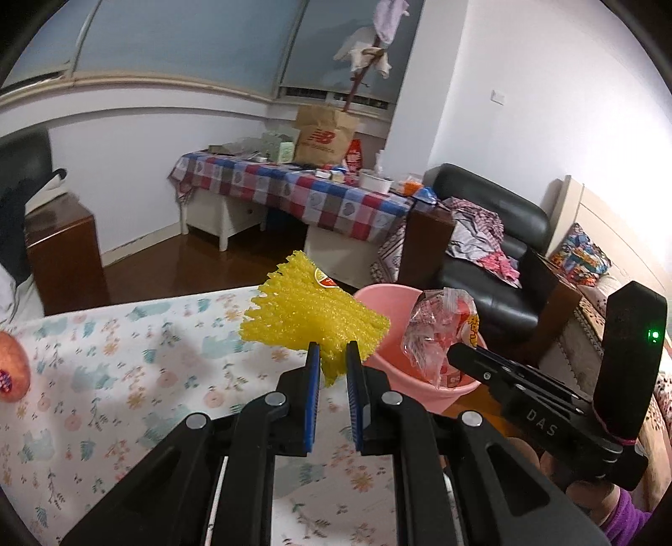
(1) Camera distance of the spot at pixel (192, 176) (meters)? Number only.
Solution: 1.215
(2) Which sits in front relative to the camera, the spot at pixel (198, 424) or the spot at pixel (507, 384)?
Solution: spot at pixel (198, 424)
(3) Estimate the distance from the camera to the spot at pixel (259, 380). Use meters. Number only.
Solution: 0.262
